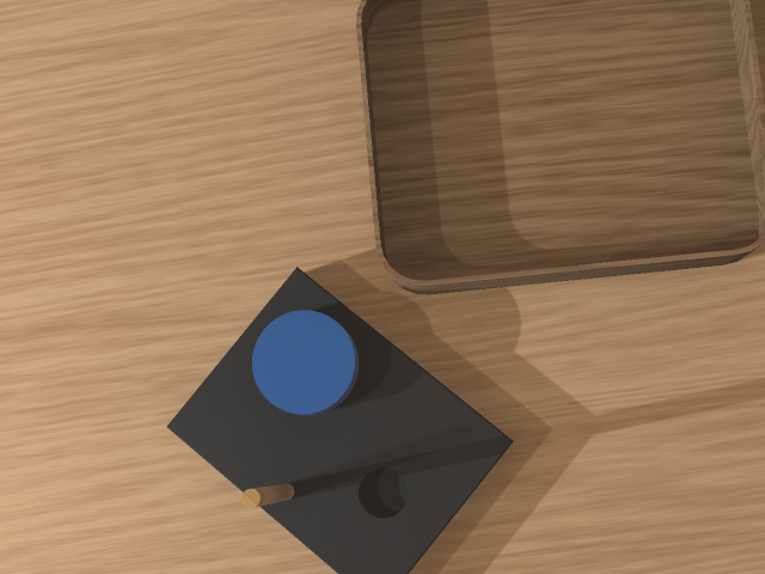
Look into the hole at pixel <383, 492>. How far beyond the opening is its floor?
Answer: Roughly 0.005 m
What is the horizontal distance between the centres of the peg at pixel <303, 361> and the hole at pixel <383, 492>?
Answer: Roughly 0.044 m
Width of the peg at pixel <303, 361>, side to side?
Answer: Roughly 0.030 m
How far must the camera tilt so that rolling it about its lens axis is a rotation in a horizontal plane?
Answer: Roughly 10 degrees
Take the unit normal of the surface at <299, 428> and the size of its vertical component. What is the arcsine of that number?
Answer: Roughly 90 degrees
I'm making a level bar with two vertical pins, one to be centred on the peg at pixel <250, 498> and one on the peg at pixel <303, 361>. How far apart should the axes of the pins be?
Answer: Roughly 0.038 m
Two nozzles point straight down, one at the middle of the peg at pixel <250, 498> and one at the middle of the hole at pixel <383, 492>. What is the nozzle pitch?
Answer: Roughly 0.028 m
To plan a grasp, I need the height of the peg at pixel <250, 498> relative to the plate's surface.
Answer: Roughly 0.050 m
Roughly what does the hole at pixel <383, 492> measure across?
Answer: Roughly 0.015 m
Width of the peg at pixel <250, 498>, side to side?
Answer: Roughly 0.005 m
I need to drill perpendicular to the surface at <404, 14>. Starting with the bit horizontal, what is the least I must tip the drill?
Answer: Roughly 90 degrees
